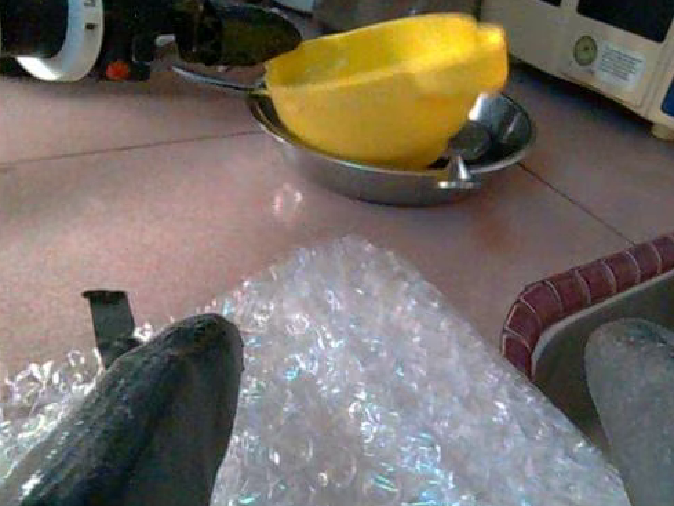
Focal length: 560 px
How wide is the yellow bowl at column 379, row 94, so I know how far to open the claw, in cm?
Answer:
The real-world width of the yellow bowl at column 379, row 94 is close to 11.4 cm.
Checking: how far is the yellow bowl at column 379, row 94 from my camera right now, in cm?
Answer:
In camera coordinates, the yellow bowl at column 379, row 94 has a depth of 24.9 cm.
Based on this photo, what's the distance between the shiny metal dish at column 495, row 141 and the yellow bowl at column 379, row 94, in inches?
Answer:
In the real scene, the shiny metal dish at column 495, row 141 and the yellow bowl at column 379, row 94 are separated by 4.1 in, point to point.
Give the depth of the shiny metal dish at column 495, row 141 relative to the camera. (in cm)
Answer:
The camera is separated from the shiny metal dish at column 495, row 141 by 33.0 cm.
